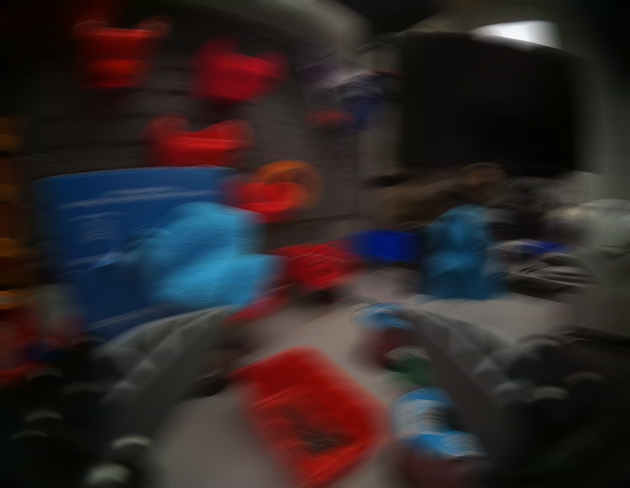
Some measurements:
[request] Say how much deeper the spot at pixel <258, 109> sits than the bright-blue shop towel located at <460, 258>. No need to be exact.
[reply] About 157 millimeters
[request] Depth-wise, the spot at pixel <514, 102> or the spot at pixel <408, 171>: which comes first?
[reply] The spot at pixel <514, 102>
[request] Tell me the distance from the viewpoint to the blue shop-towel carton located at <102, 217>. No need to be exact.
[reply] About 197 millimeters
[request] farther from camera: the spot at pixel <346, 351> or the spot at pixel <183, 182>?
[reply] The spot at pixel <346, 351>
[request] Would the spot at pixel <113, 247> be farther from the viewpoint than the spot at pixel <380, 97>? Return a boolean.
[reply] False
